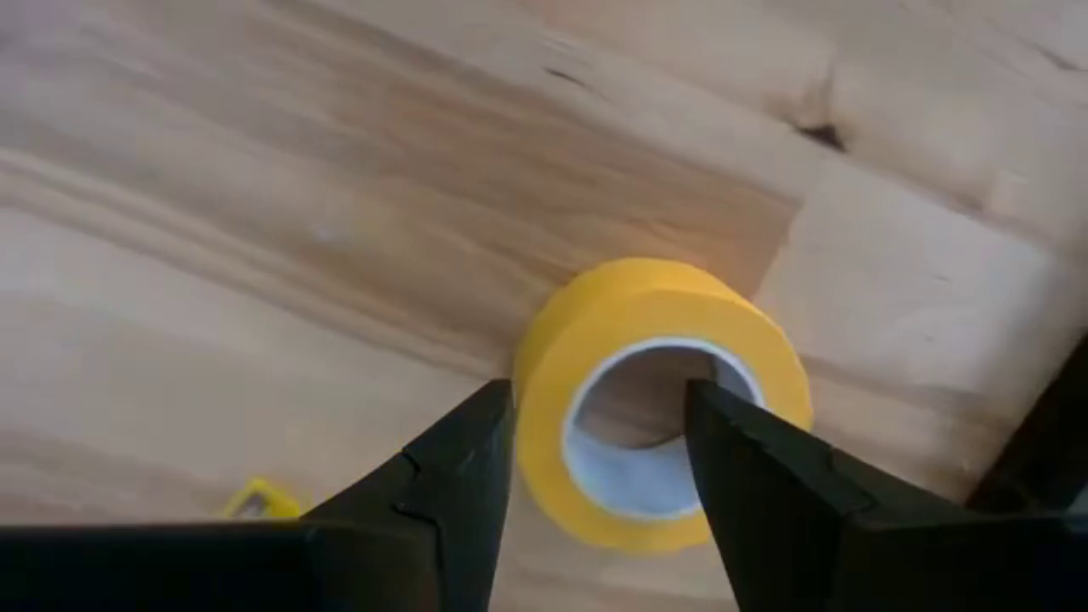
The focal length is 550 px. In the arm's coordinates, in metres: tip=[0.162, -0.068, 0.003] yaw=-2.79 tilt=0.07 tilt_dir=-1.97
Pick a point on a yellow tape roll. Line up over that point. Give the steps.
Yellow tape roll: at (660, 405)
Where the gripper would land: (595, 356)
Error right in the picture ≈ 0.017 m
Error up in the picture ≈ -0.015 m
Picture right, in the arm's axes = (cos(yaw), sin(yaw)) = (cos(-2.79), sin(-2.79)) = (-0.939, -0.344)
Picture up, in the arm's axes = (-sin(yaw), cos(yaw)) = (0.344, -0.939)
Move = error right * picture right + error up * picture up = 0.017 * (-0.939, -0.344) + (-0.015) * (0.344, -0.939) = (-0.021, 0.008) m
Goal = tip + move = (0.162, -0.068) + (-0.021, 0.008) = (0.141, -0.060) m
Distance to move = sqrt((-0.021)^2 + 0.008^2) = 0.022 m
Already lined up (within 0.02 m)? 0.022 >= 0.02, so no
